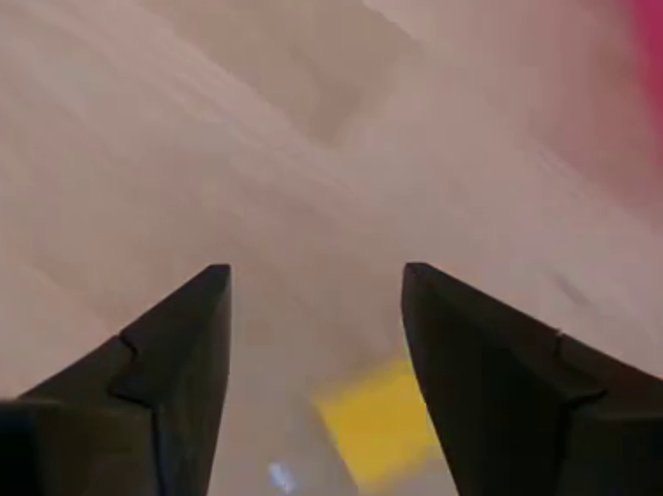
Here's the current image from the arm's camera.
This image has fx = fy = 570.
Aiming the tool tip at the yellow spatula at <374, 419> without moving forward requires 2.8 cm right and 8.6 cm down.
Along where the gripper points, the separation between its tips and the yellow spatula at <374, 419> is 5.6 cm.
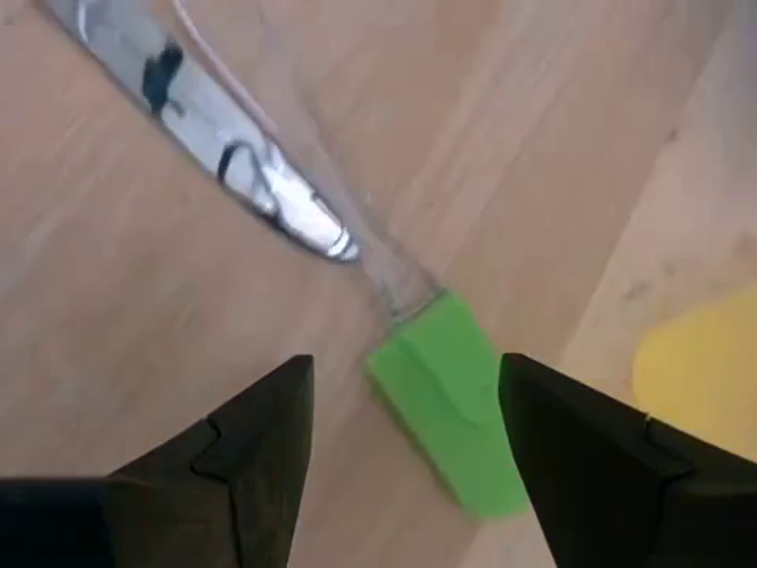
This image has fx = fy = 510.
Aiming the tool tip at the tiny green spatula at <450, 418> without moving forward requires 1.5 cm right and 2.8 cm down.
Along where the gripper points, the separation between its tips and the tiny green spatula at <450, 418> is 2.3 cm.
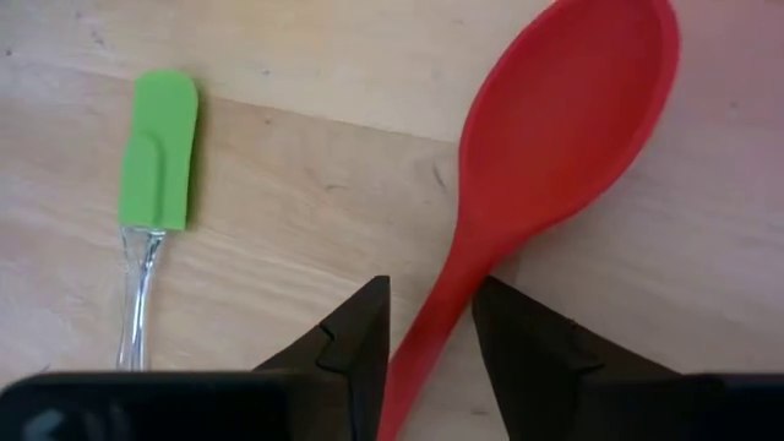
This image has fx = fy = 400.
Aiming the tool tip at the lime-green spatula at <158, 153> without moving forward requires 9.5 cm left and 2.9 cm up.
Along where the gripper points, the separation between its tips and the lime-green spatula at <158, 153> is 4.4 cm.
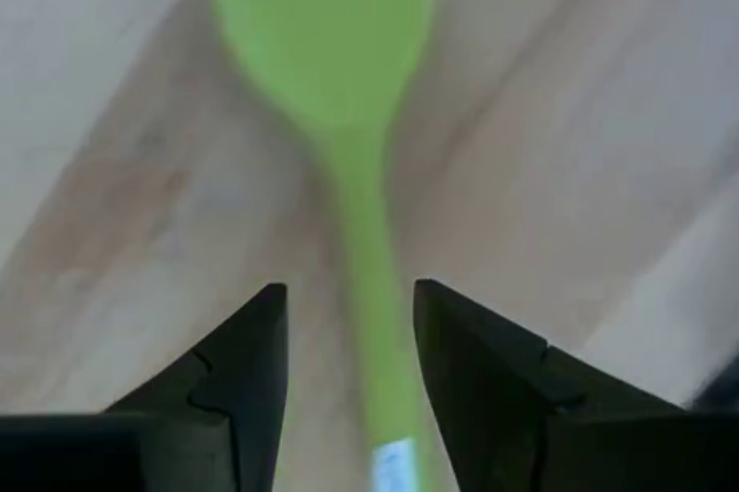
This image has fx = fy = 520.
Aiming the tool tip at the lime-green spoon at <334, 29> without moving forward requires 0.3 cm left and 5.4 cm up.
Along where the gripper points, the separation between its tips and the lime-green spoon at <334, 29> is 1.4 cm.
